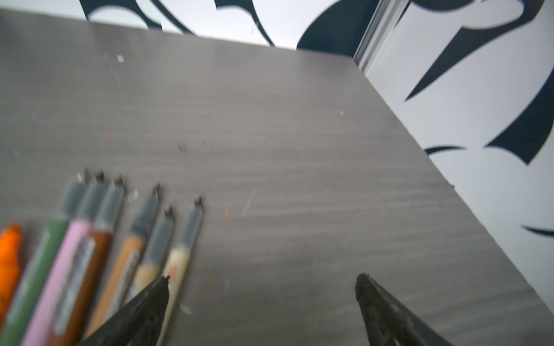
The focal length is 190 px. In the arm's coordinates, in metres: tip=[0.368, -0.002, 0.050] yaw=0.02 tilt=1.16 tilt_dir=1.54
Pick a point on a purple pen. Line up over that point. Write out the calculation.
Purple pen: pixel (39, 328)
Where the gripper would land: (254, 301)
Gap right in the image ≈ -0.109 m
Gap up in the image ≈ -0.015 m
Image right, in the arm's axes = (cos(yaw), sin(yaw)) = (cos(0.02), sin(0.02)) = (1.000, 0.020)
Image up, in the arm's axes = (-sin(yaw), cos(yaw)) = (-0.020, 1.000)
Move = gap right × image right + gap up × image up = -0.109 × (1.000, 0.020) + (-0.015) × (-0.020, 1.000) = (-0.109, -0.017) m
Goal = tip + move = (0.368, -0.002) + (-0.109, -0.017) = (0.259, -0.019) m
Distance to move = √((-0.109)² + (-0.017)²) = 0.110 m
Lined up already (within 0.02 m)? 0.110 ≥ 0.02, so no
